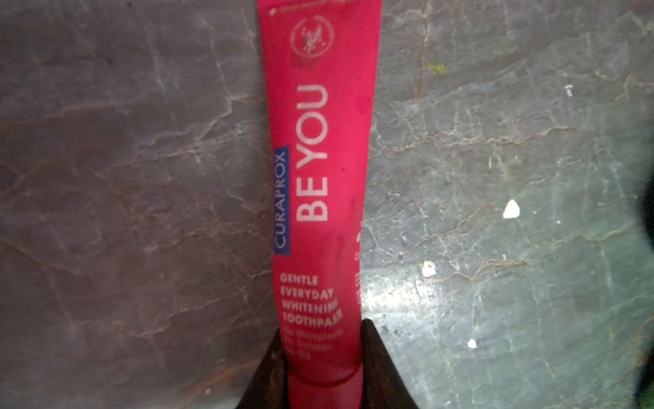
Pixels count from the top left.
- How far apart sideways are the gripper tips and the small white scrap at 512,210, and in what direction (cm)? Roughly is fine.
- 9 centimeters to the right
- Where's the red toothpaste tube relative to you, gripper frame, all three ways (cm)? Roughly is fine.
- 0 centimeters to the left; 10 centimeters up; 3 centimeters forward
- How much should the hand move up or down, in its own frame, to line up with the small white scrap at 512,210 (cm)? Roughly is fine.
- 4 centimeters up
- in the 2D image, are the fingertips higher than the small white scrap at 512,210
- no
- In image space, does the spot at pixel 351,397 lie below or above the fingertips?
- below
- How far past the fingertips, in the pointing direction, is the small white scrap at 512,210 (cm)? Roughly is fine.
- 3 centimeters
